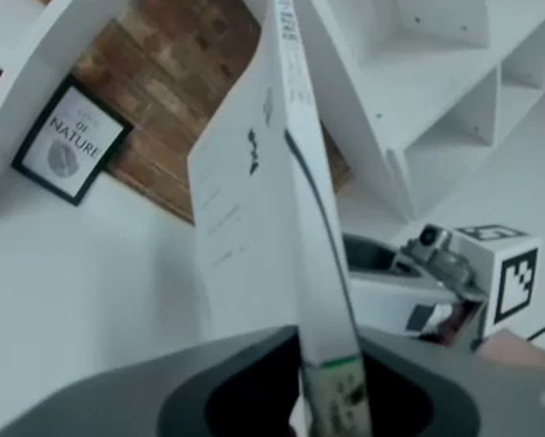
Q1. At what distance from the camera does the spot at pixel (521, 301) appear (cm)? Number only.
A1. 12.9

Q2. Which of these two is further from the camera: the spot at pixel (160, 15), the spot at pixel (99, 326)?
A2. spot at pixel (160, 15)

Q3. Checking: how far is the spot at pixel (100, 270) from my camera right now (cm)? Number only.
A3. 30.9

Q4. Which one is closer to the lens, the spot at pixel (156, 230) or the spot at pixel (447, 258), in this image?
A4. spot at pixel (447, 258)

